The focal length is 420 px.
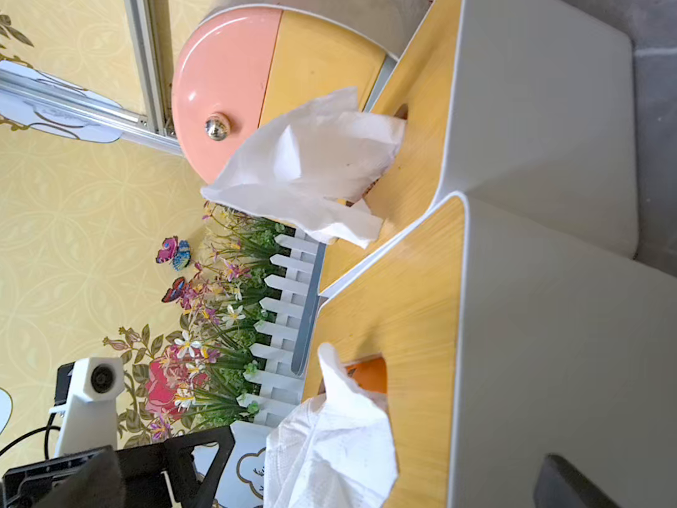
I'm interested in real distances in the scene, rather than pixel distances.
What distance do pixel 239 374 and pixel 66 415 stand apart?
36.2cm

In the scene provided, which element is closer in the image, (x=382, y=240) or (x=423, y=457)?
(x=423, y=457)

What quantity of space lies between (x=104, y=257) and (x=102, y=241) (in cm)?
2.9

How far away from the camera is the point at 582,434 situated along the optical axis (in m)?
0.13

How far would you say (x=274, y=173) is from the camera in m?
0.21

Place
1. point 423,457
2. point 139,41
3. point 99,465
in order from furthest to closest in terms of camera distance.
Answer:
point 139,41
point 423,457
point 99,465

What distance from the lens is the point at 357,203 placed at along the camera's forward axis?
0.26m

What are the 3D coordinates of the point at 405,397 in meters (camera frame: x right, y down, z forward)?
(0.023, 0.047, 0.152)

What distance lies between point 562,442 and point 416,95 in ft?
0.51

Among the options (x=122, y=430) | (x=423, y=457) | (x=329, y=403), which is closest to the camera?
(x=423, y=457)

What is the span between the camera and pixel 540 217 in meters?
0.17

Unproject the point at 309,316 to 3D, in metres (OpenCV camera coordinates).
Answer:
(-0.049, 0.094, 0.700)

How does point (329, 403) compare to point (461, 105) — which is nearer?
point (461, 105)

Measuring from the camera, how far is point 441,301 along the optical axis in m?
0.14

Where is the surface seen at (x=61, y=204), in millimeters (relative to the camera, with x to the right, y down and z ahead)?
(-523, -88, 768)

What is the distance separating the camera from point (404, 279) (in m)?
0.18

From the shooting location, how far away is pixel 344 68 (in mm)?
328

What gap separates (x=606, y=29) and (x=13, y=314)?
0.87 meters

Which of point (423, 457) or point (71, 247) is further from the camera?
point (71, 247)

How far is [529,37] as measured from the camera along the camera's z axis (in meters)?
0.19

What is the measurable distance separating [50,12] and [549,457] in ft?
2.78

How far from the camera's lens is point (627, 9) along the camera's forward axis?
0.732ft

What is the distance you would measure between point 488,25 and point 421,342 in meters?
0.13
